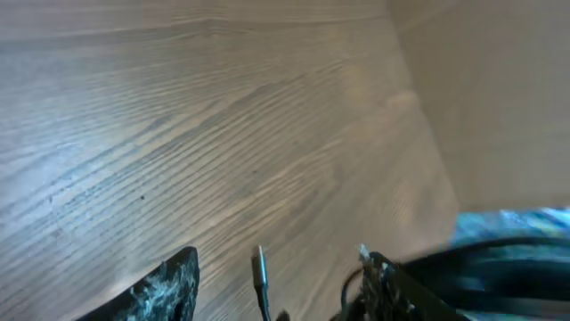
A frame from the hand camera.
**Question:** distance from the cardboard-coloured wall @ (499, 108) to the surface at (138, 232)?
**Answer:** 35.4 inches.

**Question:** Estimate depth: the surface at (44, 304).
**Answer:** 8.3 inches.

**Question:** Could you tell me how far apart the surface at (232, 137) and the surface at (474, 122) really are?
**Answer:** 30.1 inches.

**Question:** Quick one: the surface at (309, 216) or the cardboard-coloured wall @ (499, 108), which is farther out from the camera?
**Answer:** The cardboard-coloured wall @ (499, 108).

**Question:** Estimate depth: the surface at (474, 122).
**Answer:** 32.3 inches.

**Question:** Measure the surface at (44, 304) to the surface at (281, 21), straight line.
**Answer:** 18.2 inches.

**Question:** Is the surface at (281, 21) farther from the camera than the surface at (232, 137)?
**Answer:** Yes.

